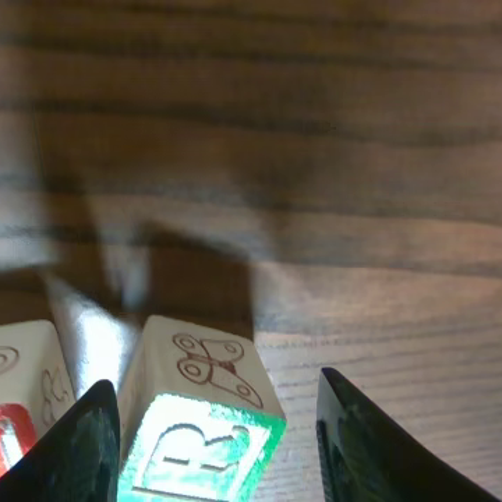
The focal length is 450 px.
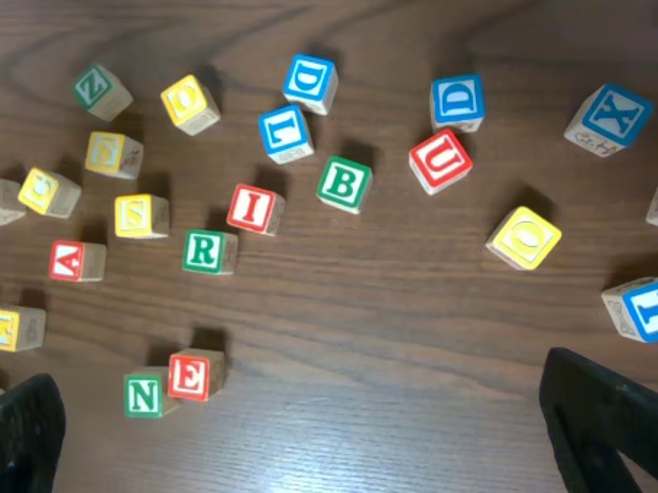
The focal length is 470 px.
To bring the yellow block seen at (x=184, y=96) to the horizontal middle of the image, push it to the right.
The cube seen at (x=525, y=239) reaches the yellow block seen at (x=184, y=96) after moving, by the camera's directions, 8.8 in left, 4.2 in up and 2.5 in forward.
